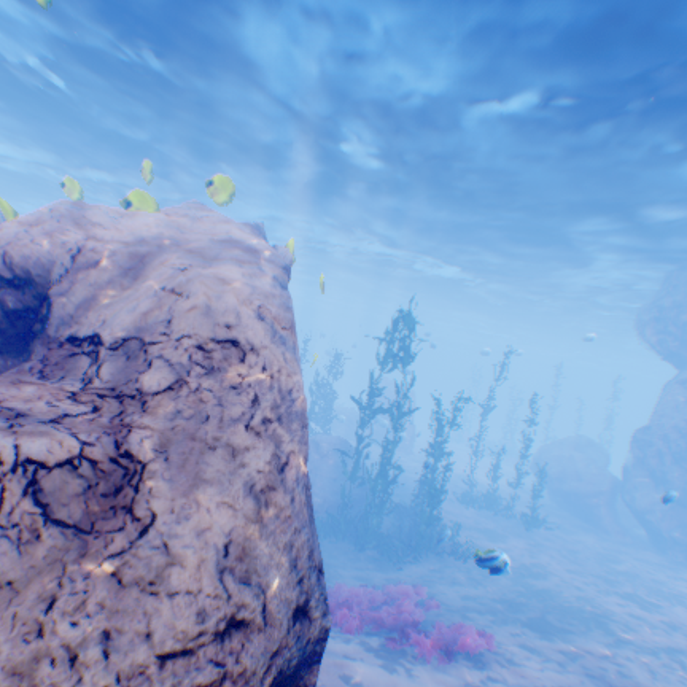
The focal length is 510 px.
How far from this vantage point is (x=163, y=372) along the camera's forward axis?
14.1 feet

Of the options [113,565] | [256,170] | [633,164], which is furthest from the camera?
[256,170]

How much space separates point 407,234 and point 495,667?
76.5 feet

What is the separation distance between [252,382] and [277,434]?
20.7 inches

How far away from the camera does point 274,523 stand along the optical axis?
3.84m

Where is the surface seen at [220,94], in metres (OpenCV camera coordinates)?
(-4.11, -7.92, 17.18)

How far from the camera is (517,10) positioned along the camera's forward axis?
11.6m

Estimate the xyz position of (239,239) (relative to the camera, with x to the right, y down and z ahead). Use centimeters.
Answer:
(-130, -123, 623)

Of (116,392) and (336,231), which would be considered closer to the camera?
(116,392)

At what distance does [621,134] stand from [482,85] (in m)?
4.24

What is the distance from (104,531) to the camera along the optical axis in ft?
11.2

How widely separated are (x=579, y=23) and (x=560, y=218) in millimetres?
12018

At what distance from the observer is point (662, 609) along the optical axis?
15748 millimetres

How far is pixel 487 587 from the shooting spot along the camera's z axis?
1516cm

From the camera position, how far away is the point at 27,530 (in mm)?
3260

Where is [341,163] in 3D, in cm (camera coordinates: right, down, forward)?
(-27, -692, 2113)

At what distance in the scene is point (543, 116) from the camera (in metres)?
15.4

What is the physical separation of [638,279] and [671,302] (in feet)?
11.4

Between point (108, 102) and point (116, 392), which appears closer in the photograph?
point (116, 392)

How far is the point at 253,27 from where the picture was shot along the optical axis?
13440 mm

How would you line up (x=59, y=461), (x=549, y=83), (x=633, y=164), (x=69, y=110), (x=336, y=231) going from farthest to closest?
(x=336, y=231)
(x=69, y=110)
(x=633, y=164)
(x=549, y=83)
(x=59, y=461)

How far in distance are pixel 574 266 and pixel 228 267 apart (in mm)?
27956

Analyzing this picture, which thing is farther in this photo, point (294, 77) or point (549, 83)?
point (294, 77)
